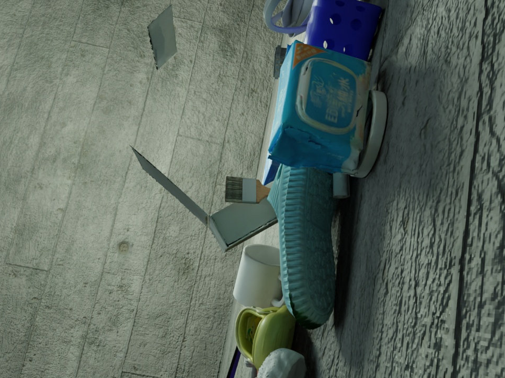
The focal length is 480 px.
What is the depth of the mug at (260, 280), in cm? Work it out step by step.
Edges: (257, 244), (257, 307)
Real size across the line of sight ≈ 11.4 cm
Apparent size = 307 − 244 = 63 px
Distance = focal length × real size / apparent size = 480 × 11.4 / 63 = 86.9 cm
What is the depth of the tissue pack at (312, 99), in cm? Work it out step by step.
Edges: (330, 50), (312, 168)
Real size across the line of sight ≈ 12.3 cm
Apparent size = √((330 − 312)² + (168 − 50)²) = 119 px
Distance = focal length × real size / apparent size = 480 × 12.3 / 119 = 49.6 cm
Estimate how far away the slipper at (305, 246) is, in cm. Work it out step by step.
Edges: (305, 168), (303, 327)
Real size across the line of sight ≈ 18.3 cm
Apparent size = √((305 − 303)² + (327 − 168)²) = 159 px
Distance = focal length × real size / apparent size = 480 × 18.3 / 159 = 55.2 cm
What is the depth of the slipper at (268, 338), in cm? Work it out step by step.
Edges: (256, 308), (256, 369)
Real size across the line of sight ≈ 8.6 cm
Apparent size = 369 − 308 = 61 px
Distance = focal length × real size / apparent size = 480 × 8.6 / 61 = 67.7 cm
